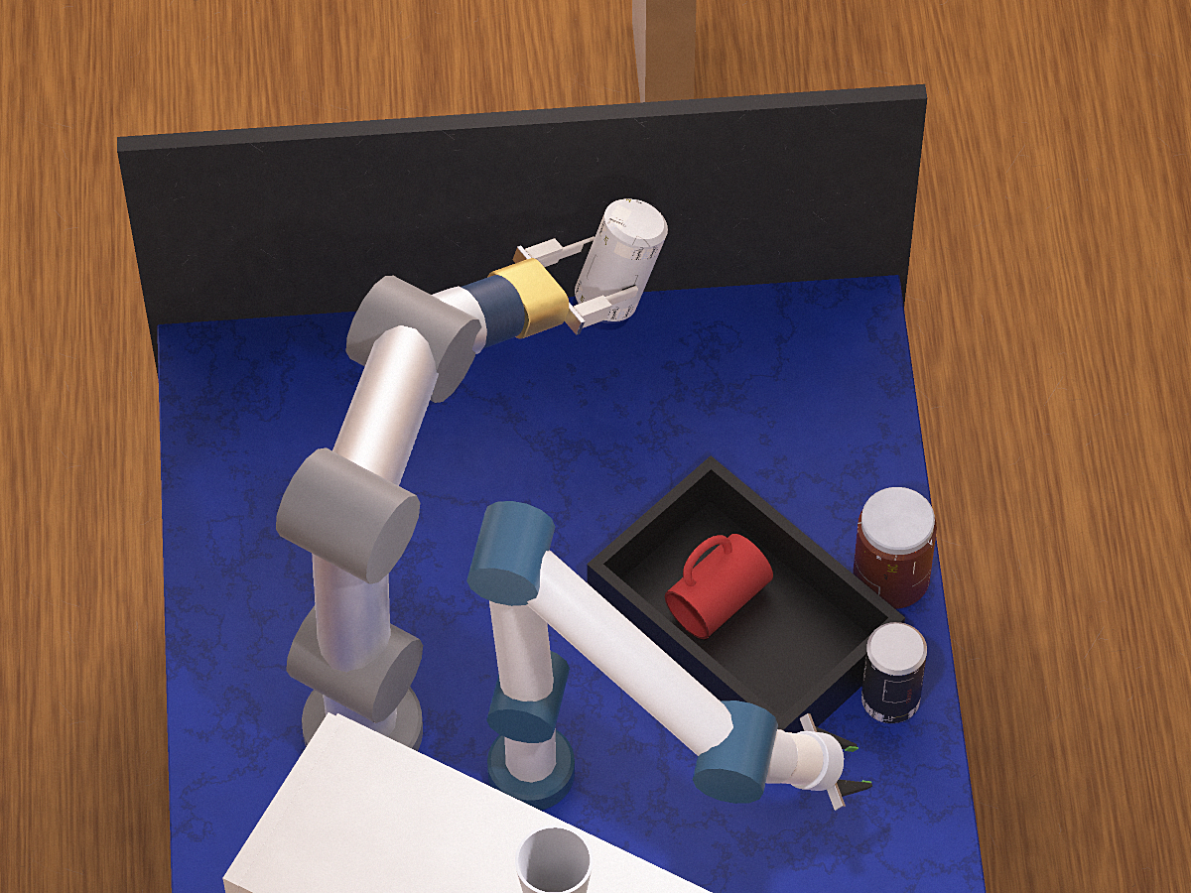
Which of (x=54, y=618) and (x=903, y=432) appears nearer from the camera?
(x=903, y=432)

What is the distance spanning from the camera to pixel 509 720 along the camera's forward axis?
4301 mm

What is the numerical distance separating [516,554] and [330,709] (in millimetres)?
471

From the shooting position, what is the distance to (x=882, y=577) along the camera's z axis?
14.867 feet

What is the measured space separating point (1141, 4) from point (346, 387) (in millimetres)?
1697

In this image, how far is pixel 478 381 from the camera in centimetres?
475.5

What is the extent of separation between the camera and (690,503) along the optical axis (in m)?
4.62

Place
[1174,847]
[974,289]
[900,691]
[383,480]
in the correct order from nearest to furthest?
[383,480], [900,691], [1174,847], [974,289]

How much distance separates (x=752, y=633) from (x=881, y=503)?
0.704 ft

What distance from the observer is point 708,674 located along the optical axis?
4.48 meters

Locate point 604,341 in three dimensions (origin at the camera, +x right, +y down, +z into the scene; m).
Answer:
(0.011, -0.124, 4.783)

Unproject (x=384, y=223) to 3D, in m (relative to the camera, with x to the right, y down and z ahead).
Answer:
(-0.242, -0.256, 4.657)

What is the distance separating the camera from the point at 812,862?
4.43 m

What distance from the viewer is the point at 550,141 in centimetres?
454.4

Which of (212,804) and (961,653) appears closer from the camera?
(212,804)

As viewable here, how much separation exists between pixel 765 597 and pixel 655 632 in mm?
154

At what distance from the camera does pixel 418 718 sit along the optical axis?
4.48 m
